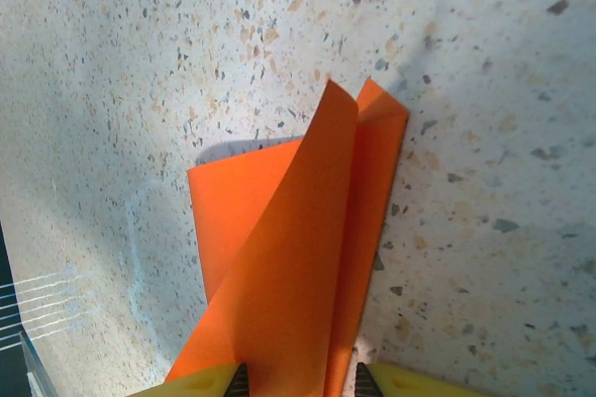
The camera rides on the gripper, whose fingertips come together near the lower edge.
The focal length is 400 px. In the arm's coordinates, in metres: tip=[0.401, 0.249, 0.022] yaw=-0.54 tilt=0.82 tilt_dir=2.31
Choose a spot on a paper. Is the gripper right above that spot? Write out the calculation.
Paper: pixel (295, 252)
Going straight down, the gripper lands at: (302, 382)
Gap right in the picture ≈ 0.006 m
Gap up in the picture ≈ 0.034 m
Picture right, in the arm's axes = (cos(yaw), sin(yaw)) = (cos(-0.54), sin(-0.54)) = (0.858, -0.514)
Picture up, in the arm's axes = (-sin(yaw), cos(yaw)) = (0.514, 0.858)
Move = gap right * picture right + gap up * picture up = 0.006 * (0.858, -0.514) + 0.034 * (0.514, 0.858) = (0.023, 0.026) m
New position = tip + move = (0.401, 0.249) + (0.023, 0.026) = (0.424, 0.275) m
Distance to move = sqrt(0.023^2 + 0.026^2) = 0.035 m
Lined up (within 0.02 m)? 0.035 >= 0.02, so no
